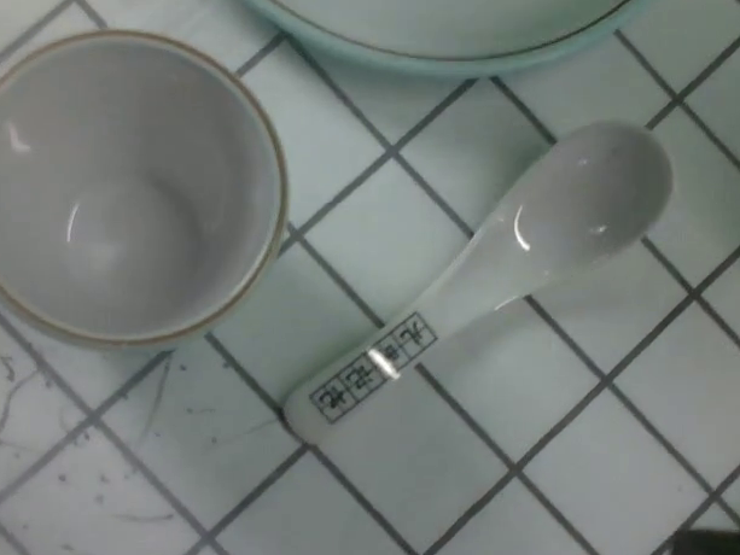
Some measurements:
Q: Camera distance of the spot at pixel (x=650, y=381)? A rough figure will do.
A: 14 in
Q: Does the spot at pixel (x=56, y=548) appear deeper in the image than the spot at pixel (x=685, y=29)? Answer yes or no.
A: no
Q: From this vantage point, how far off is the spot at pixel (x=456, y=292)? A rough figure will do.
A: 13 in
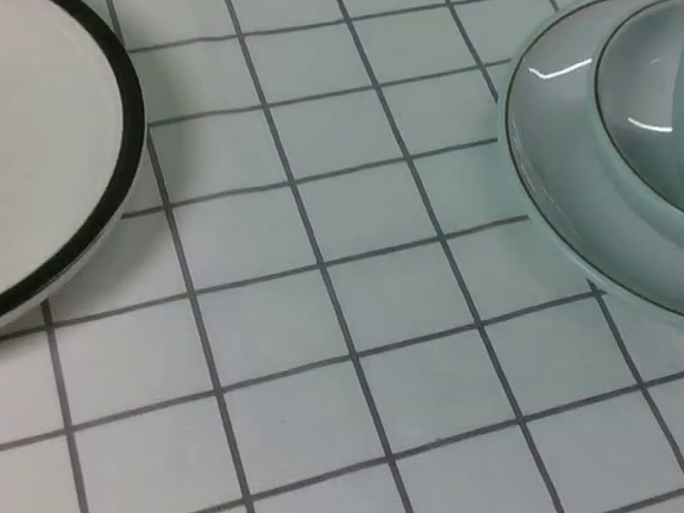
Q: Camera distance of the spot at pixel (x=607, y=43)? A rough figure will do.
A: 16 in
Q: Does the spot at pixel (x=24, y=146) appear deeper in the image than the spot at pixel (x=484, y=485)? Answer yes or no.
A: yes
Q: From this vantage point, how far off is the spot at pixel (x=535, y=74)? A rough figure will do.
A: 17 in
